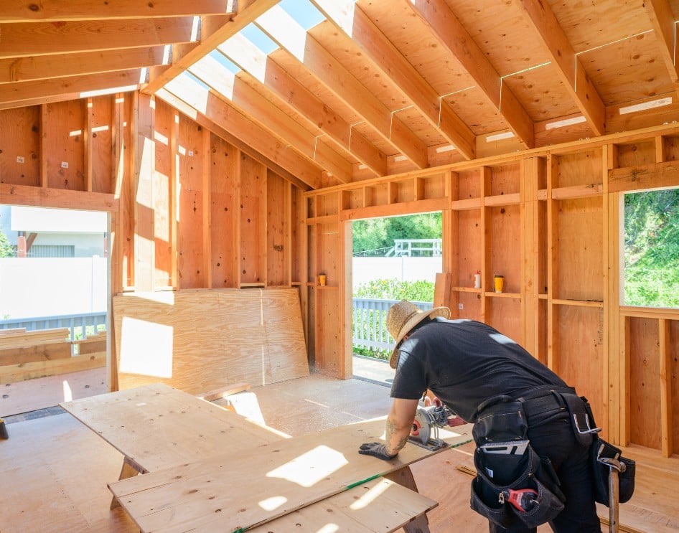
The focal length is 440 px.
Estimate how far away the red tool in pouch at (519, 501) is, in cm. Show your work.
Endpoints: (499, 495), (538, 494)
Physical size ~ 14.6 cm
Apparent size = sqrt((538 - 499)**2 + (495 - 494)**2) = 39 px
Distance from the camera = focal length * physical size / apparent size = 440 * 14.6 / 39 = 164.7 cm
